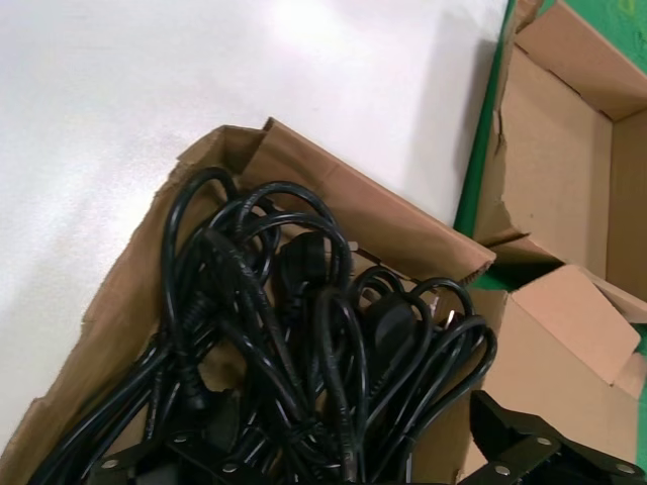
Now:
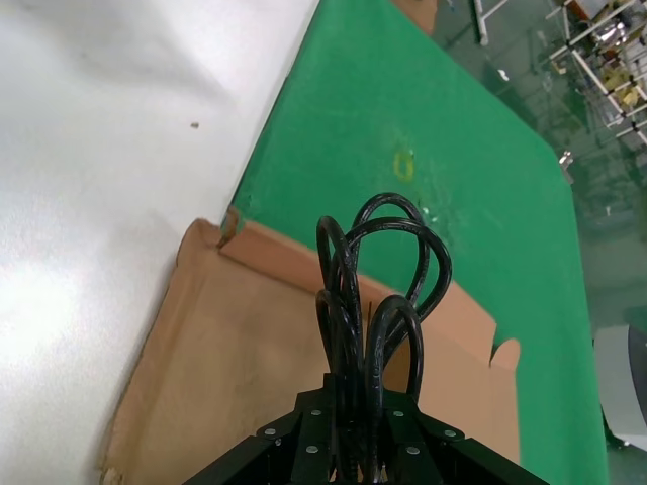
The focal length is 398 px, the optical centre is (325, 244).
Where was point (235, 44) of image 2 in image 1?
out of view
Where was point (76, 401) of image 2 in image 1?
[441, 122]
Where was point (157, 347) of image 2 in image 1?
[507, 78]
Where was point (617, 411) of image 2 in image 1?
out of view
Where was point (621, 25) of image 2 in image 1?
out of view
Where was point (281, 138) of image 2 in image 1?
out of view
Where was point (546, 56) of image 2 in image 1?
out of view
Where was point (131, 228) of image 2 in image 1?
[451, 16]
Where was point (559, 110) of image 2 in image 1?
out of view
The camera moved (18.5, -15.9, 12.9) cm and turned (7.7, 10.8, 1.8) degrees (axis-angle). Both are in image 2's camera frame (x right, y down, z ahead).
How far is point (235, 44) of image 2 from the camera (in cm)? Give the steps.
In image 1: out of view, so can't triangulate
Depth by eye ≈ 41.4 cm
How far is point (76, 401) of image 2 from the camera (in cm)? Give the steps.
In image 1: (441, 122)
Lens distortion: small
Corrected for the turn = (441, 122) rotated by (-7.7, -10.8, -1.8) degrees = (358, 180)
Disparity in x = 358 − 76 = 282 px
Pixels from centre = 358 − 325 = 33 px
Depth = (focal length × move right − pixels from centre × move ahead) ÷ disparity = (398 × 18.5 − 33 × 12.9) ÷ 282 = (7363 − 425.7) ÷ 282 = 6937.3 ÷ 282 = 24.6 cm
